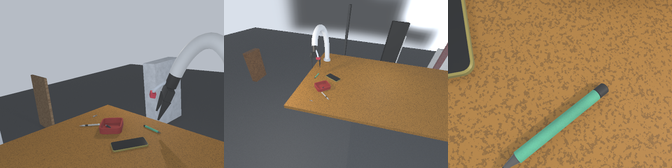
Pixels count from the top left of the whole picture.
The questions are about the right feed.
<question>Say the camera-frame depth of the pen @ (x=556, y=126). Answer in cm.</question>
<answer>Roughly 15.9 cm from the viewpoint.</answer>
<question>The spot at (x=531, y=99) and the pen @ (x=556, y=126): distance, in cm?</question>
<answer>They're about 3.4 cm apart.</answer>
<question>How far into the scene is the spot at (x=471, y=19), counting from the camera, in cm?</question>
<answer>The camera is 18.4 cm from the spot at (x=471, y=19).</answer>
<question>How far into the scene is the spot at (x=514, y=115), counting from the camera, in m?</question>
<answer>I'd estimate 0.167 m.</answer>
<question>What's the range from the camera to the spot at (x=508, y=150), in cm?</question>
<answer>15.9 cm or so.</answer>
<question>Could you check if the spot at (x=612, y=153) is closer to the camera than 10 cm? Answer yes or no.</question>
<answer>No.</answer>
